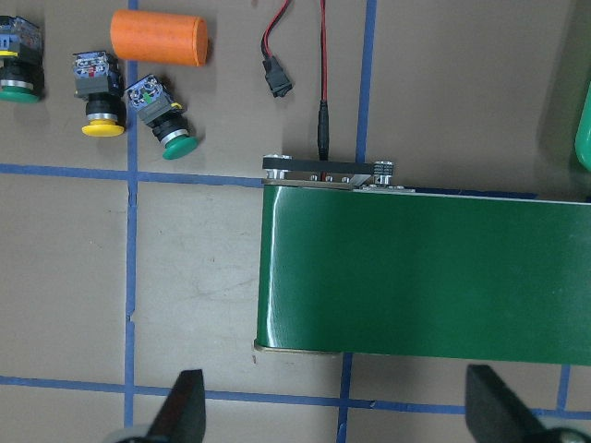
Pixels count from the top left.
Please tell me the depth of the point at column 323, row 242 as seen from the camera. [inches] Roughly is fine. 15
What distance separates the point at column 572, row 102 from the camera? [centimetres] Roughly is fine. 44
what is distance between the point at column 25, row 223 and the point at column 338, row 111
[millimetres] 355
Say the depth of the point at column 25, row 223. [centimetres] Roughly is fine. 46
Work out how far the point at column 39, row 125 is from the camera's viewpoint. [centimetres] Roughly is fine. 45
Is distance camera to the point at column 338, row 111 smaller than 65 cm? Yes.
